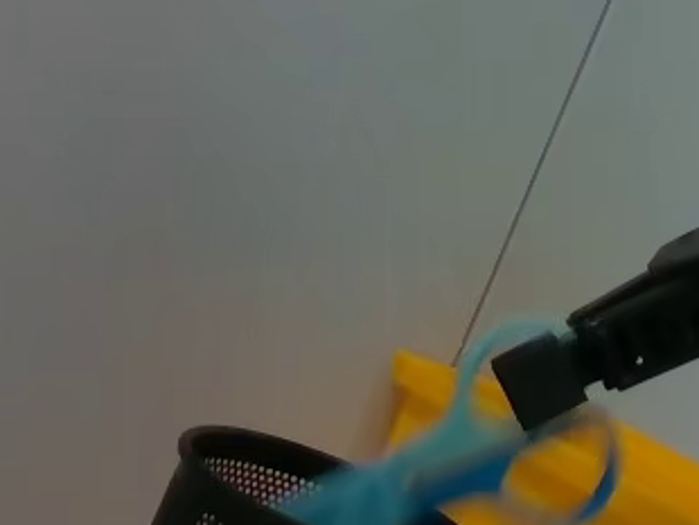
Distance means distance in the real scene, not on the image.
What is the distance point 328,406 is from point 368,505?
0.523 ft

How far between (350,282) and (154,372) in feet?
0.28

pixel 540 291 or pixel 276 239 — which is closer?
pixel 276 239

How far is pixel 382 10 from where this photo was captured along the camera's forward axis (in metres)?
0.49

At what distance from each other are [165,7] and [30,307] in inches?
4.10

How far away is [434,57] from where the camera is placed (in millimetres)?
517

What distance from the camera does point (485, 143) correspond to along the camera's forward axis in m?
0.55

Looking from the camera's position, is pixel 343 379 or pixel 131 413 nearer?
pixel 131 413

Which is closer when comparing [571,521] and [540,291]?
[571,521]

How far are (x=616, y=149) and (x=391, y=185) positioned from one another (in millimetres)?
130

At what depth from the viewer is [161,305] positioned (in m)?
0.47

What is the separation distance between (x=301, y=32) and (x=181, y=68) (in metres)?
0.05

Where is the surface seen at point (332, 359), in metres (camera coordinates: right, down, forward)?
(-0.006, 0.037, 0.531)

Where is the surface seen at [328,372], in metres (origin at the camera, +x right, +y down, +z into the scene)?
(-0.008, 0.042, 0.533)

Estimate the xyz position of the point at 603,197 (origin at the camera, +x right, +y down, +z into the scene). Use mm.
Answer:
(113, -29, 605)

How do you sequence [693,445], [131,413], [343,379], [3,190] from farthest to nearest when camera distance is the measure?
[693,445], [343,379], [131,413], [3,190]

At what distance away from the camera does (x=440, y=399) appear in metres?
0.53

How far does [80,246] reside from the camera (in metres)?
0.45

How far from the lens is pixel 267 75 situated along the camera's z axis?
472 mm

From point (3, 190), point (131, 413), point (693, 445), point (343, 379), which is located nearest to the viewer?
point (3, 190)

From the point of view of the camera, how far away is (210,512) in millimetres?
324

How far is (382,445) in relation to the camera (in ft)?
1.84

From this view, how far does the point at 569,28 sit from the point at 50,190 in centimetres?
23.2
